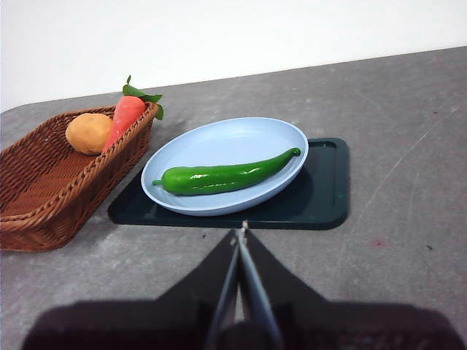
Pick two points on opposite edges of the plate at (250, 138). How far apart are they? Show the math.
Actual size ~ 18.6 cm
Edges: (145, 193), (306, 140)
Size in the image = sqrt((306 - 145)**2 + (193 - 140)**2) = 169 px
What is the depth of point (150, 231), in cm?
33.9
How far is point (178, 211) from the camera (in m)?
0.317
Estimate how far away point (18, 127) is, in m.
0.726
